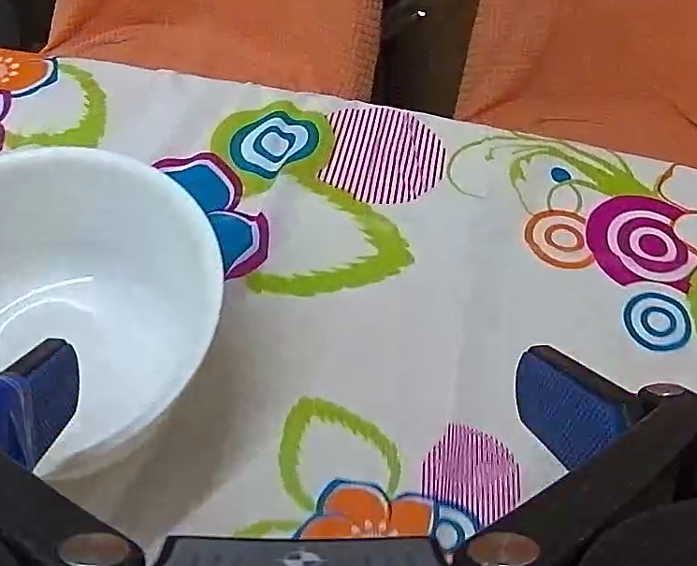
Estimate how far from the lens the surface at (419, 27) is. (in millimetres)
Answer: approx. 884 mm
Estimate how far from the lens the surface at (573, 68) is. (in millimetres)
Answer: approx. 654 mm
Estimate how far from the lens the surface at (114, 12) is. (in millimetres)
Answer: approx. 721 mm
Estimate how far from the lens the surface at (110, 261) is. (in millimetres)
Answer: approx. 222 mm
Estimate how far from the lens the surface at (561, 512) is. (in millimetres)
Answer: approx. 68 mm
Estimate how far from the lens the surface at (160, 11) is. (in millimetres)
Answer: approx. 719 mm
